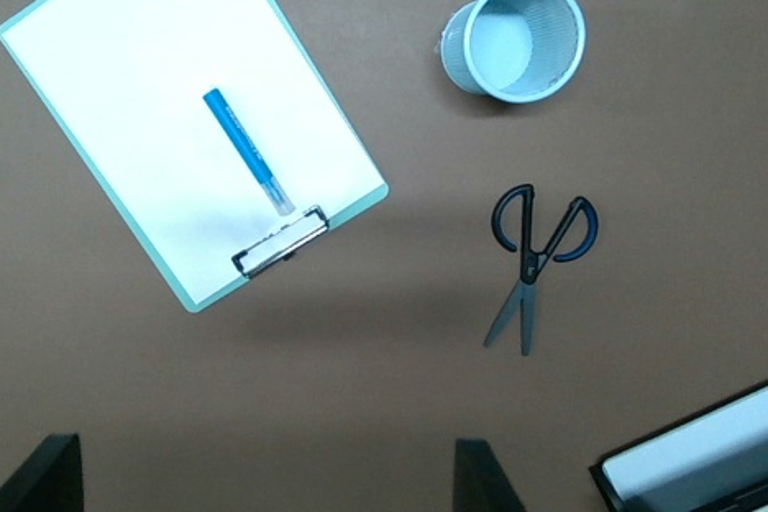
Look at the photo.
| the blue marker @ (215,99) side relative to gripper (left/right) | Left. |
| approach-axis distance from the gripper tips to the blue marker @ (215,99) | 0.406 m. |
| required vertical TCP shift to the blue marker @ (215,99), wrist frame | Up by 0.122 m. |
